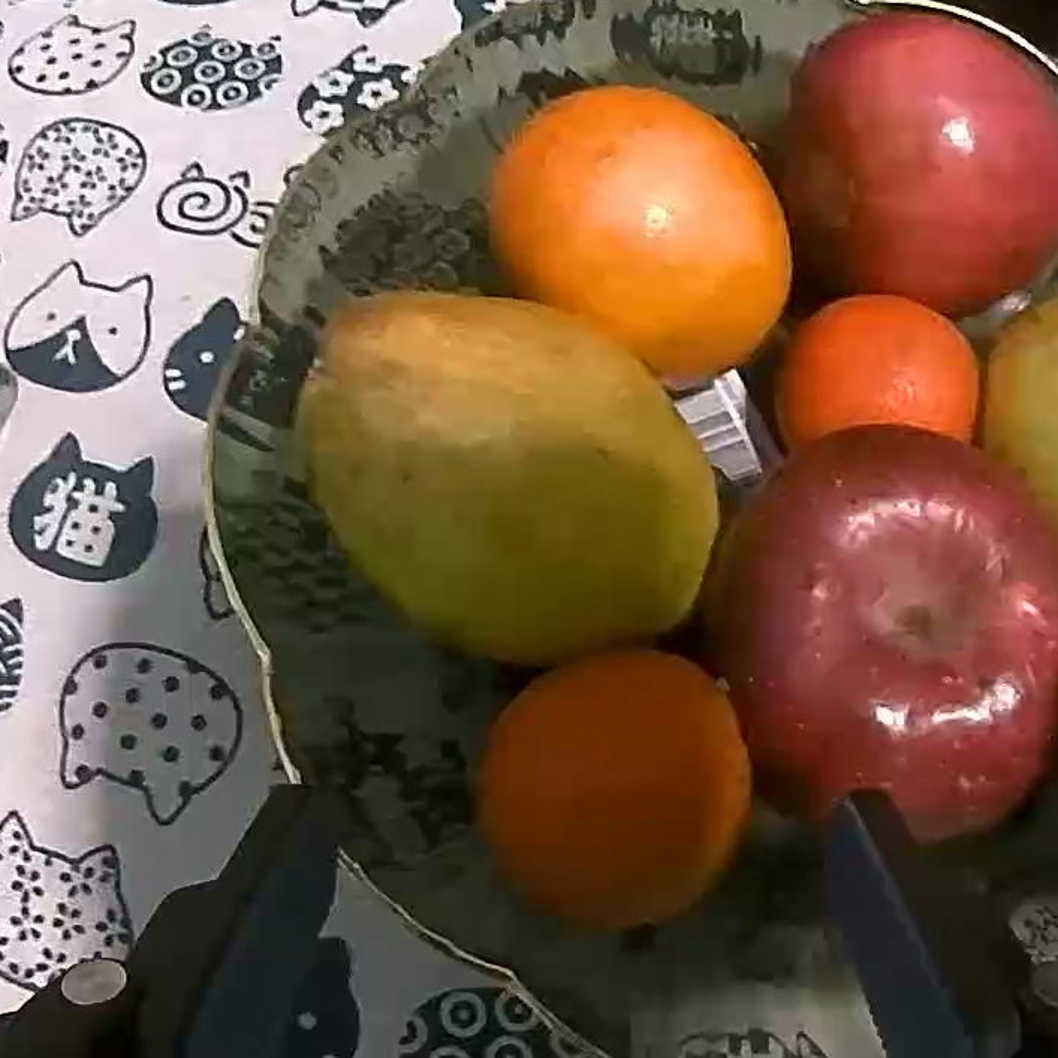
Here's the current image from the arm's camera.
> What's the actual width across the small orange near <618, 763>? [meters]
0.04 m
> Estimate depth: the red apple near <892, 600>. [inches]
5 in
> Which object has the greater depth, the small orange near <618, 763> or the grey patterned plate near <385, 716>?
the grey patterned plate
